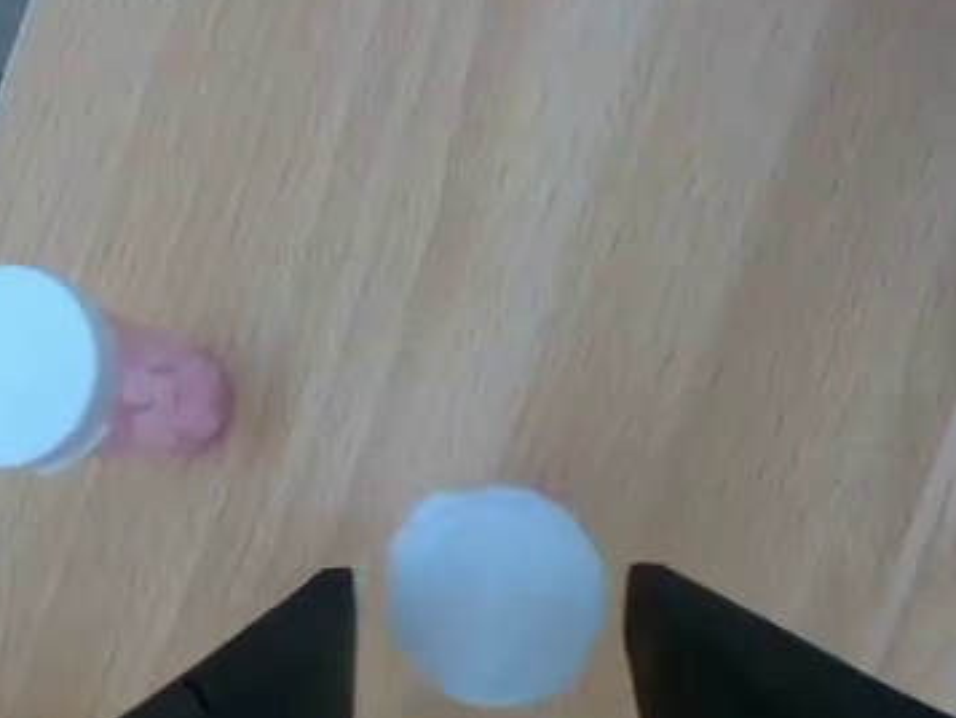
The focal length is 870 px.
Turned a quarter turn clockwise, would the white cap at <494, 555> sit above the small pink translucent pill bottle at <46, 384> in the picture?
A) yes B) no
B
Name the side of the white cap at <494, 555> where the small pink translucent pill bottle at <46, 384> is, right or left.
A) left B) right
A
